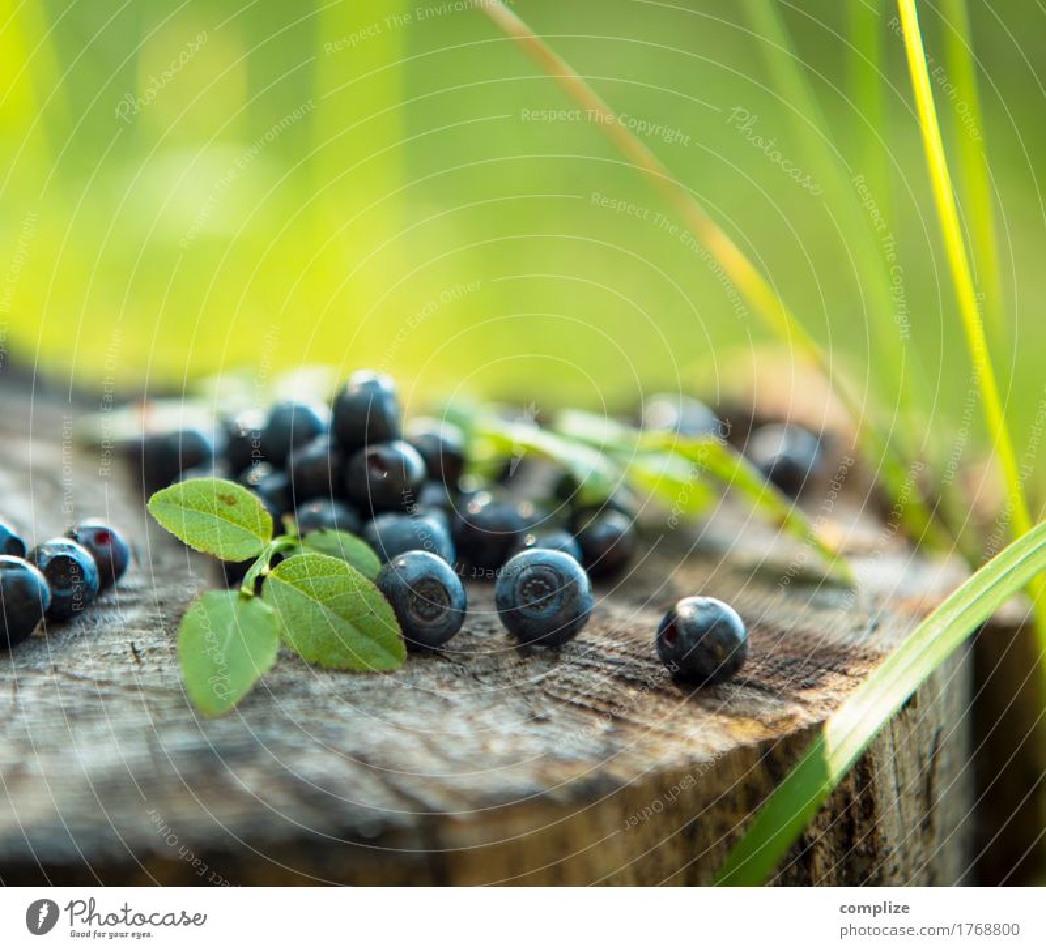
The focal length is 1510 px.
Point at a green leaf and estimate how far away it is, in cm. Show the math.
Position in the image: (679, 473)
Edge pixels: (561, 413), (851, 572)
Size in the image = √((851 − 561)² + (572 − 413)²) = 331 px
Physical size ≈ 3.7 cm
Depth = focal length × physical size / size in the image = 1510 × 3.7 / 331 = 16.9 cm
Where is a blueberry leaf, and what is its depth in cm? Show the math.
Position in the image: (334, 614)
Edge pixels: (273, 570), (400, 664)
Size in the image = √((400 − 273)² + (664 − 570)²) = 158 px
Physical size ≈ 1.4 cm
Depth = focal length × physical size / size in the image = 1510 × 1.4 / 158 = 13.4 cm
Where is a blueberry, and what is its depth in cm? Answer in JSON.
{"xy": [543, 597], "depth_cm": 14.0}
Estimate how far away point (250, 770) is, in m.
0.122
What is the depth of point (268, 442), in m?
0.169
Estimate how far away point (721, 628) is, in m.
0.138
